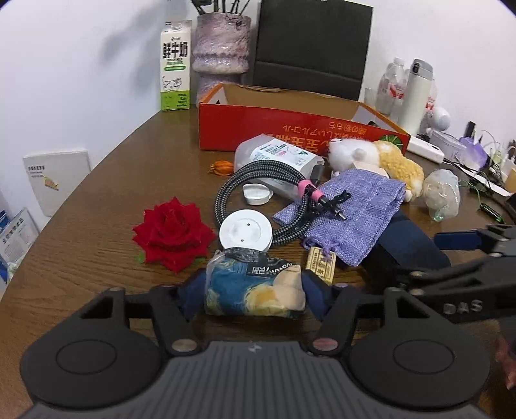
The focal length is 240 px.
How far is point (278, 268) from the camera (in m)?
0.147
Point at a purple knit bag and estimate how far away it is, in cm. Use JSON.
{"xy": [351, 212], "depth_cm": 19.2}
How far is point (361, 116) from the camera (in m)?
0.480
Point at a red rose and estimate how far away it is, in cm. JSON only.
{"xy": [172, 233], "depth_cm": 16.3}
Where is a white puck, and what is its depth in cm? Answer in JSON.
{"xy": [244, 233], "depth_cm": 18.1}
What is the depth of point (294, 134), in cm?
32.2
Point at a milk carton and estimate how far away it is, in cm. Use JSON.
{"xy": [174, 67], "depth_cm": 46.5}
